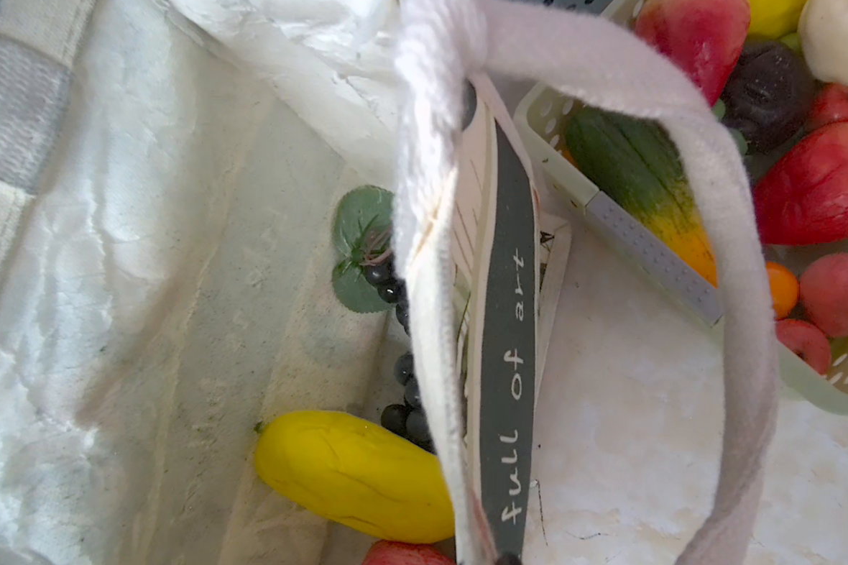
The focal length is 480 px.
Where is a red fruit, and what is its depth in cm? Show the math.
Pixel: (832, 190)
Edges: (810, 135), (840, 239)
Size in pixels = sqrt((840 - 810)^2 + (239 - 135)^2) = 108 px
Real size ≈ 5.4 cm
Depth = focal length * real size / size in pixels = 480 * 5.4 / 108 = 24.0 cm
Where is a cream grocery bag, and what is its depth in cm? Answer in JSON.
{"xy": [151, 85], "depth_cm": 16.2}
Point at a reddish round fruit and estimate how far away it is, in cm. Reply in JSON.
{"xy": [846, 285], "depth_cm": 24.4}
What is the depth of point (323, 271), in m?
0.263
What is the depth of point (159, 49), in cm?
16.0
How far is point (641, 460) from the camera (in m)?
0.287
